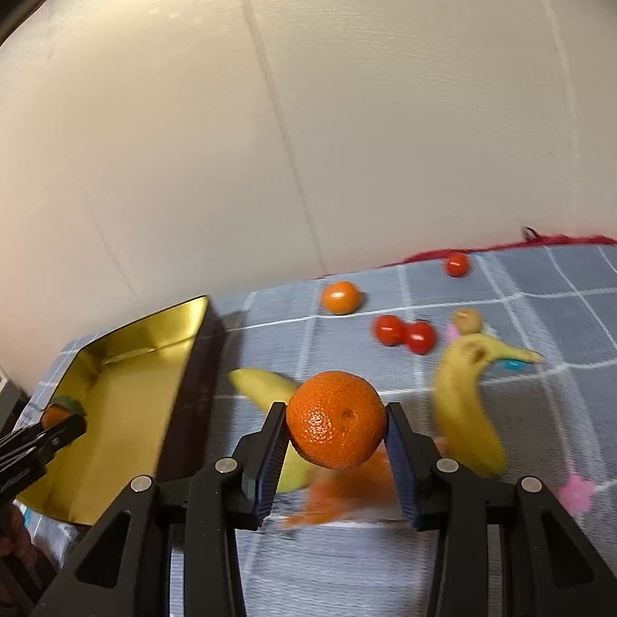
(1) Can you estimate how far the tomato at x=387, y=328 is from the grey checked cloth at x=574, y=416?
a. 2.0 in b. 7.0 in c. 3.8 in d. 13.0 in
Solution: b
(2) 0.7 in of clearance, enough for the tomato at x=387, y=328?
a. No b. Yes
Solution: a
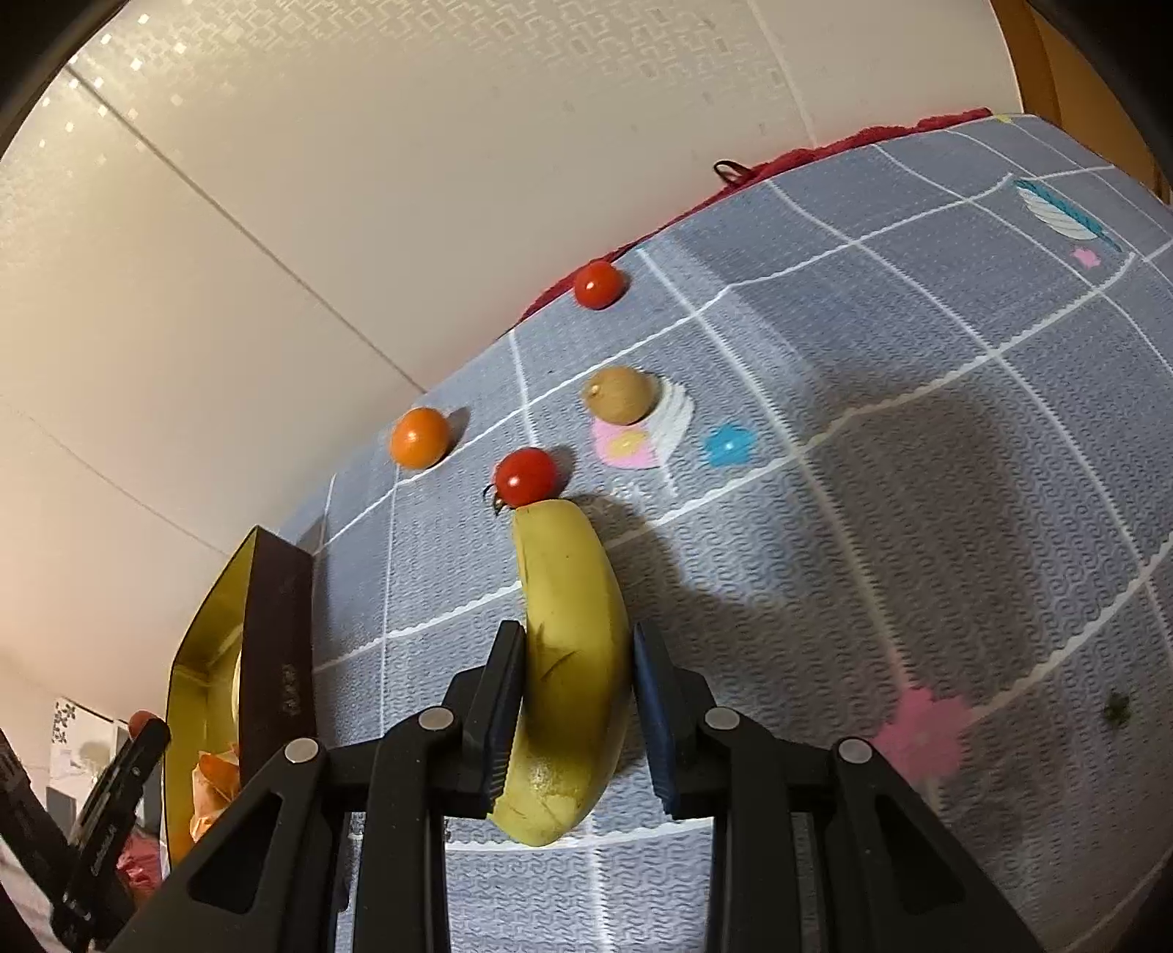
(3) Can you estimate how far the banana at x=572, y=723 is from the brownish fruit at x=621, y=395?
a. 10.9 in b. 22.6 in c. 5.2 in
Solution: c
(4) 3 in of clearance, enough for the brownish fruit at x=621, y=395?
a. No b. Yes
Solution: b
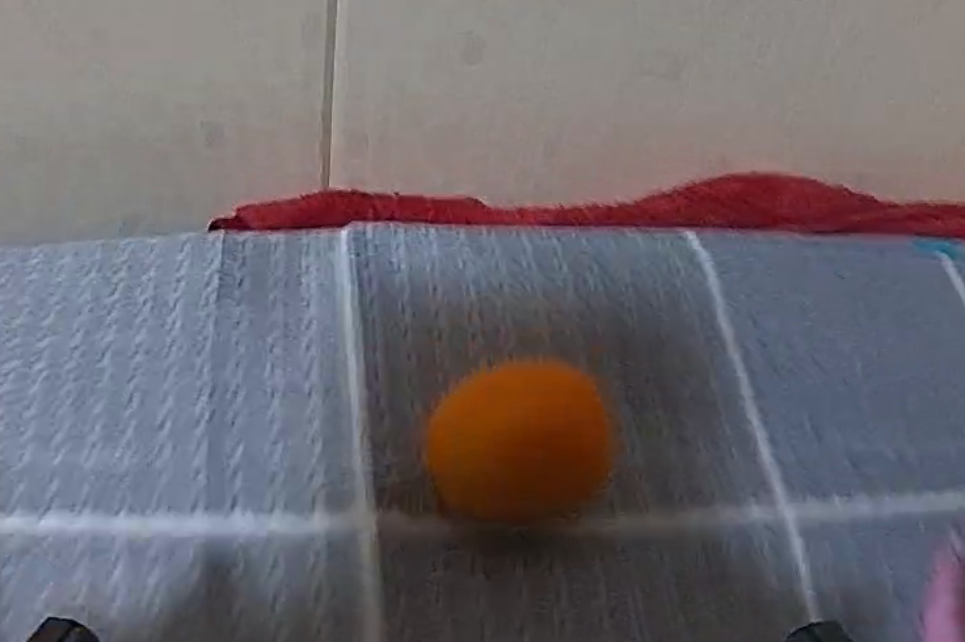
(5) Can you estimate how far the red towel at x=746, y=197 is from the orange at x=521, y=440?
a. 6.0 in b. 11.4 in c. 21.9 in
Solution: a
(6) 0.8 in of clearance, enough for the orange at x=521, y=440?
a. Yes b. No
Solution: b
